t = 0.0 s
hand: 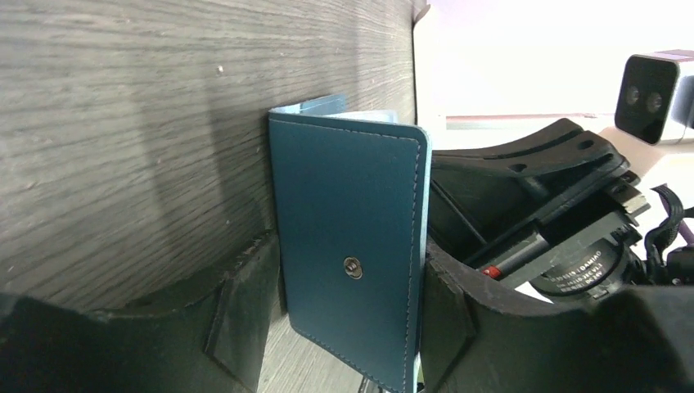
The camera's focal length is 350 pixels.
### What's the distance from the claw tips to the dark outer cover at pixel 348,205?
About 0.028 m.

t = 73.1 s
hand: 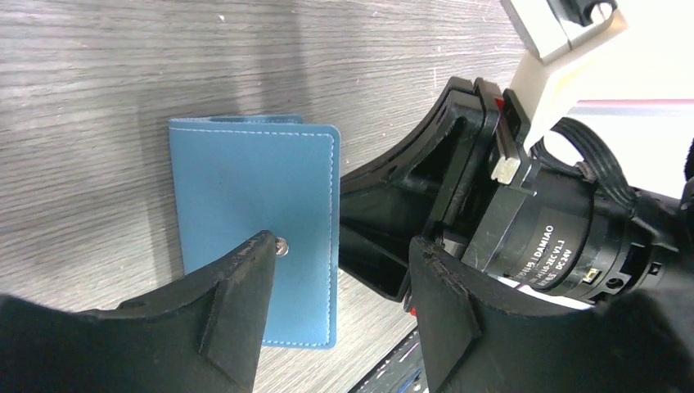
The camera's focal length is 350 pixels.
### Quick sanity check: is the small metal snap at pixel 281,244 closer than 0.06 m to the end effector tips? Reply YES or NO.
YES.

